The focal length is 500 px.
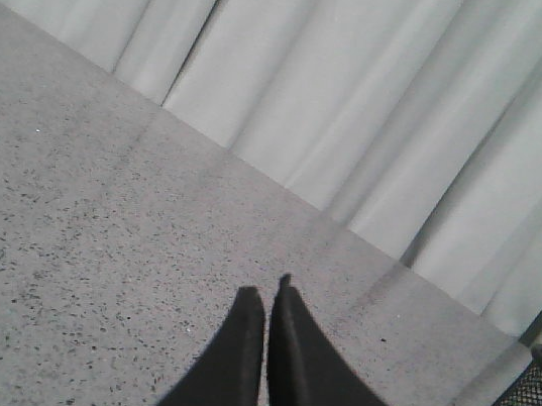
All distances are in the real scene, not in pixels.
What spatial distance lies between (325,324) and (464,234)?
39.0 cm

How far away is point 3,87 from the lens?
0.404 meters

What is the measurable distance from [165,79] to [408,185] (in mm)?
354

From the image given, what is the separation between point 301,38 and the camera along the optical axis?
2.125ft

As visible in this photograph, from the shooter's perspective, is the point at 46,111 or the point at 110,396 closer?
the point at 110,396

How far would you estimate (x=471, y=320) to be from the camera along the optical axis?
0.691 m

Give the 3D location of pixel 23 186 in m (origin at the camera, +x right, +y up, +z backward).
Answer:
(-0.150, 0.010, -0.305)

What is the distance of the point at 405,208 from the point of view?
698 millimetres

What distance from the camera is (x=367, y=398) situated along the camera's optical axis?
7.3cm

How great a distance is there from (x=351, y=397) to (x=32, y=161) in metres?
0.319

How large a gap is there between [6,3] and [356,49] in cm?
44.0

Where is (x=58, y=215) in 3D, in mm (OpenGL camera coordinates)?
(-128, -7, -301)

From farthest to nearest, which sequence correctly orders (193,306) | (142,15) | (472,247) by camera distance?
(472,247), (142,15), (193,306)

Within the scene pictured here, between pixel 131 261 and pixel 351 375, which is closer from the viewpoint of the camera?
pixel 351 375

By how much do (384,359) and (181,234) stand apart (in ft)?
0.638

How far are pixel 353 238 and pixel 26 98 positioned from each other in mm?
431

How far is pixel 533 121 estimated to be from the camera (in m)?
0.667

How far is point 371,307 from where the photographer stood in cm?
49.6

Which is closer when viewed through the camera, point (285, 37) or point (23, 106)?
point (23, 106)

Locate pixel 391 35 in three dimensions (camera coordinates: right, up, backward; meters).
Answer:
(0.151, 0.210, -0.619)

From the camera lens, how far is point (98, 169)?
385 millimetres

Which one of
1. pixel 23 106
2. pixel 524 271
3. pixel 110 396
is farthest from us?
pixel 524 271

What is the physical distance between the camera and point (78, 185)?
1.132ft
